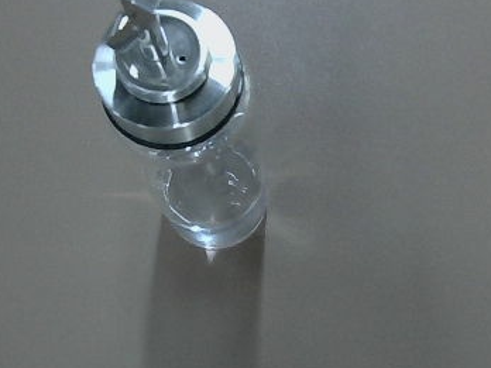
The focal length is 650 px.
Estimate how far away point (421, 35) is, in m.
0.408
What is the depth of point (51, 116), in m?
0.404
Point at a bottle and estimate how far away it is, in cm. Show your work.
Position in the image: (171, 79)
Edge pixels: (113, 126), (246, 75)
Size in pixels = √((246 - 113)² + (126 - 75)²) = 142 px
Real size ≈ 5.1 cm
Depth = focal length × real size / size in pixels = 650 × 5.1 / 142 = 23.3 cm
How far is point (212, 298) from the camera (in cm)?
36.9
